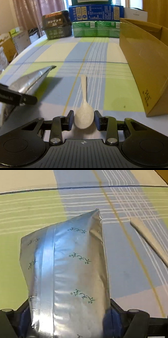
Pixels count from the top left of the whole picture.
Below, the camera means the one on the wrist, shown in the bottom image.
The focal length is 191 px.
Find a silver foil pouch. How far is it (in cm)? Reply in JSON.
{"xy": [72, 272], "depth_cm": 13.1}
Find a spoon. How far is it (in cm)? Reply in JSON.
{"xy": [159, 246], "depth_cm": 23.0}
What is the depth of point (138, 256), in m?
0.221
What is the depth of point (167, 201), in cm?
29.0
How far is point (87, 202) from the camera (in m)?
0.258
